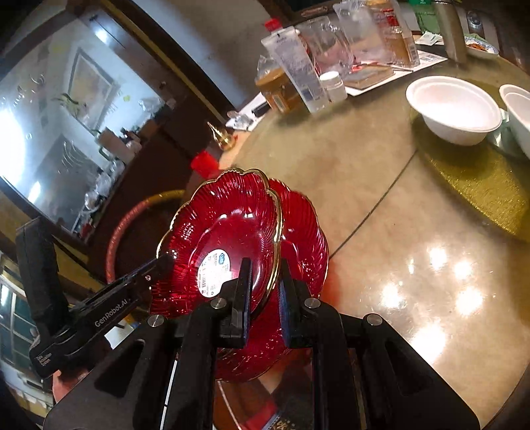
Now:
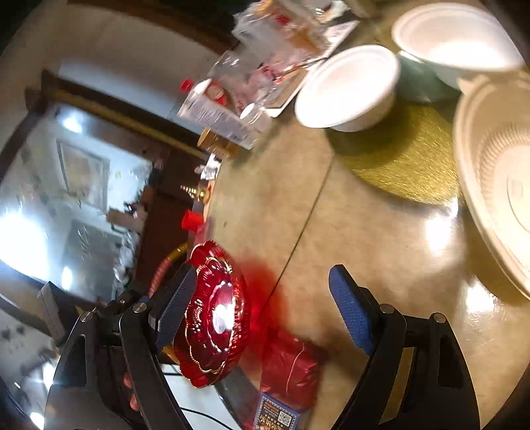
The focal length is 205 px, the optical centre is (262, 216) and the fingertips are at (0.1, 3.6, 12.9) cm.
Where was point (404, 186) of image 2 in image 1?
[484, 206]
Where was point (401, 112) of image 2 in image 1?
[483, 150]
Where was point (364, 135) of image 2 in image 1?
[446, 149]
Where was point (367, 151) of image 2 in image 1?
[449, 163]
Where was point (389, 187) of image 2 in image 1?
[473, 201]
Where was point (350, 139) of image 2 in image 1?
[433, 146]
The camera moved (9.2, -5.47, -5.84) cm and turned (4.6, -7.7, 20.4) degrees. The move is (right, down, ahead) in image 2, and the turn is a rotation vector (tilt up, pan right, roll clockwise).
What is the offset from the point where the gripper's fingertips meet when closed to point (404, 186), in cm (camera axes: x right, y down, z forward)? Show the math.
In image 1: (484, 206)
Lens distortion: too large to triangulate
Depth by eye ≈ 14.2 cm
Right of the camera ≈ 12.1 cm
Down from the camera ≈ -2.5 cm
Offset = (right, down, depth) - fingertips = (12.1, -2.5, 14.2) - (0.1, 3.6, 12.9) = (12.0, -6.1, 1.3) cm
Would the fingertips close on that exact spot? no
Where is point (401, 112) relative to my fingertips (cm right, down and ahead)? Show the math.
In image 1: (483, 150)
Lens distortion: too large to triangulate
Depth by eye ≈ 15.5 cm
Right of the camera ≈ 14.4 cm
Down from the camera ≈ -10.7 cm
Offset = (right, down, depth) - fingertips = (14.4, -10.7, 15.5) - (0.1, 3.6, 12.9) = (14.3, -14.3, 2.6) cm
Would the fingertips close on that exact spot? no
